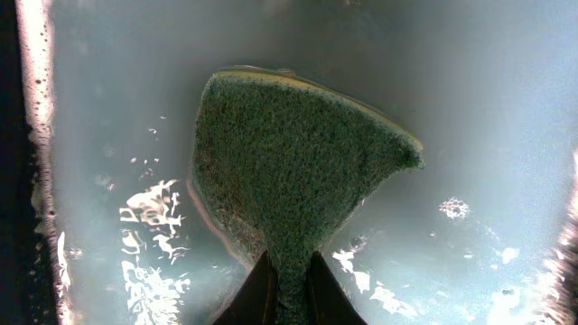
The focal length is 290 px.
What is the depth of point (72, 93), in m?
0.090
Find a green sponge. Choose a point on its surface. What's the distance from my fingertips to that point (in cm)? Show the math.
Where the fingertips would meet: pixel (288, 266), depth ≈ 9.5 cm
Green sponge: pixel (300, 149), depth ≈ 8.3 cm
Forward = object depth - fingertip depth = 8.3 - 9.5 = -1.2 cm
Right of the fingertips ≈ 0.3 cm
Down from the fingertips ≈ -3.8 cm
Total distance = sqrt(forward^2 + right^2 + down^2) = sqrt((-1.2)^2 + 0.3^2 + (-3.8)^2) = 4.0 cm
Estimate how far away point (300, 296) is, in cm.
7.9
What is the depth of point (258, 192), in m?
0.084
